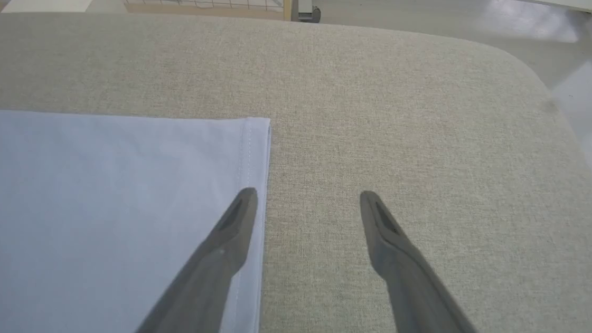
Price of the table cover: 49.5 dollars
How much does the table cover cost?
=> 49.5 dollars
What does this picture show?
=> Two dark gripper fingers are held above a beige-grey fabric-covered surface with a white cloth lying on its left side.
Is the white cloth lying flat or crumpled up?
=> Lying flat
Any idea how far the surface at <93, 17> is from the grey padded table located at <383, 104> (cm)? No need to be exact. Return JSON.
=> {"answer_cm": 31}
